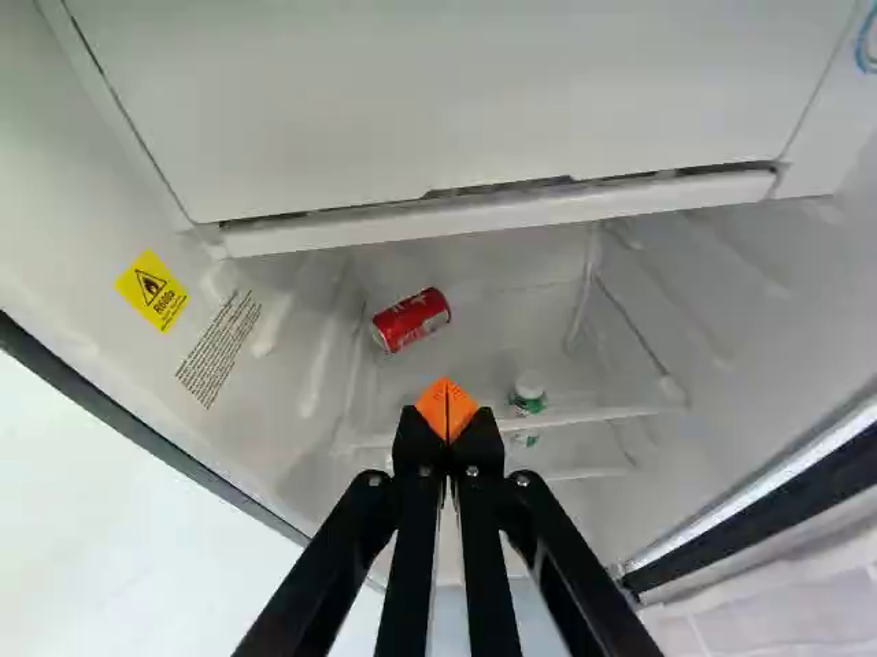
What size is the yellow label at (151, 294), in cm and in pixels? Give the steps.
Real size: about 2.5 cm
Opposite edges: (137, 309), (171, 275)
Size in pixels = sqrt((171 - 137)^2 + (309 - 275)^2) = 48 px
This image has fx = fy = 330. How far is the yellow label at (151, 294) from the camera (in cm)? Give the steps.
Depth = focal length * real size / size in pixels = 330 * 2.5 / 48 = 17.2 cm
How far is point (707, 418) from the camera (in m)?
0.34
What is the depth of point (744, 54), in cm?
14.3
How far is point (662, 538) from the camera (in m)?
0.45
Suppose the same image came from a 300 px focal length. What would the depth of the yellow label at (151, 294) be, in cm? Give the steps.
Depth = focal length * real size / size in pixels = 300 * 2.5 / 48 = 15.6 cm
